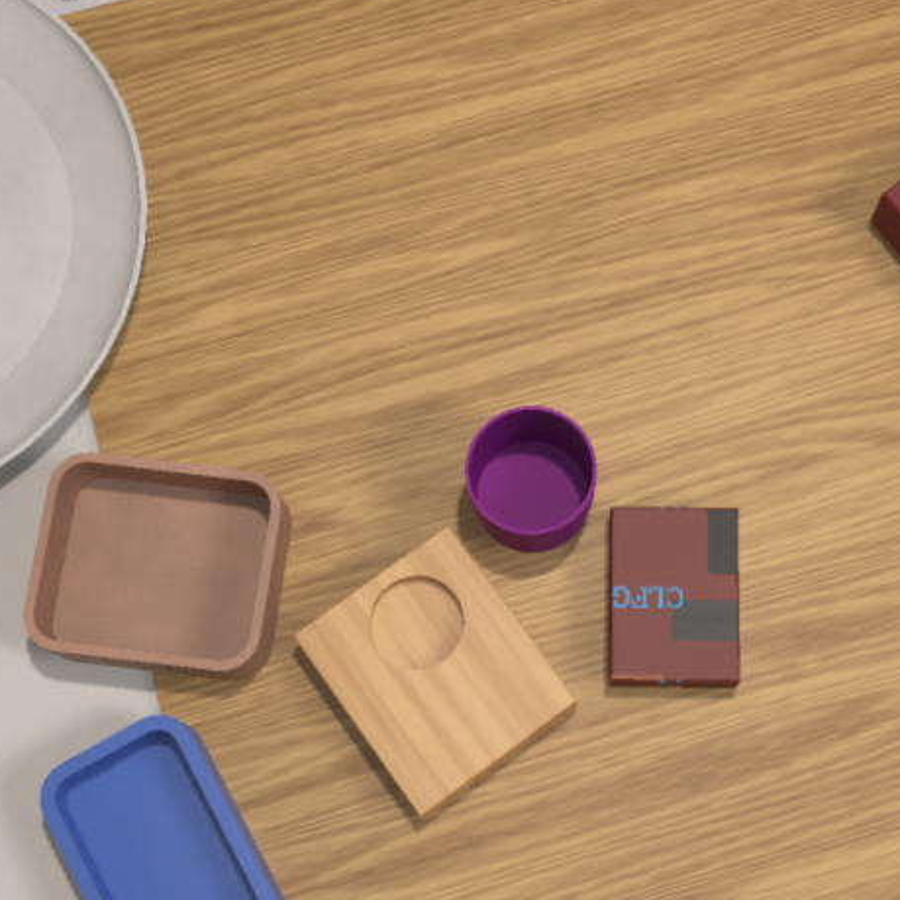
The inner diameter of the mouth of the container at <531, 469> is 4.0 centimetres.
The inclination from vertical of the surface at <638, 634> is 90 deg.
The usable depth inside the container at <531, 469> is 3.8 centimetres.
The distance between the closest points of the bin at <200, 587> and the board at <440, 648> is 0.9 centimetres.
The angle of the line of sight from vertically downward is 14 deg.
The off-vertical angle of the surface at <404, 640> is 90 deg.
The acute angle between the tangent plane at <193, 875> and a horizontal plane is 0 deg.
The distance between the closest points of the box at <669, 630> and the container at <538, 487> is 0.6 centimetres.
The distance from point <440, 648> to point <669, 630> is 7.6 centimetres.
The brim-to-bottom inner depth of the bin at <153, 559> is 2.4 centimetres.
